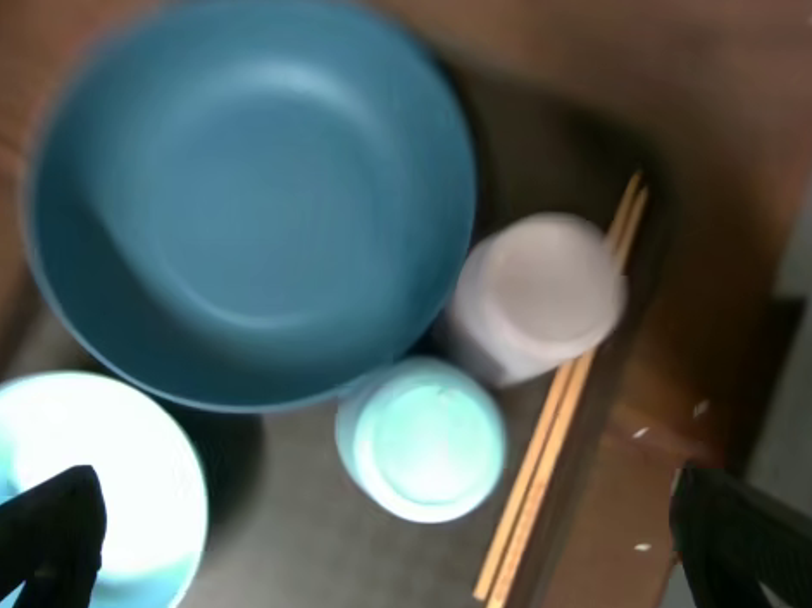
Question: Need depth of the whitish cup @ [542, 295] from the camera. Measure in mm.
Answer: 219mm.

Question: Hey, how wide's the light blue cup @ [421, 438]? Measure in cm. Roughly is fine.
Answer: 6cm.

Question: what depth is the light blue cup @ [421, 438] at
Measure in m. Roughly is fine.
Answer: 0.21m.

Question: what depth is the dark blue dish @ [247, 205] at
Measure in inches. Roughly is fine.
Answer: 12in.

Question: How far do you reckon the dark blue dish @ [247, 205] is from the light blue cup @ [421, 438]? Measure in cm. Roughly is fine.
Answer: 16cm.

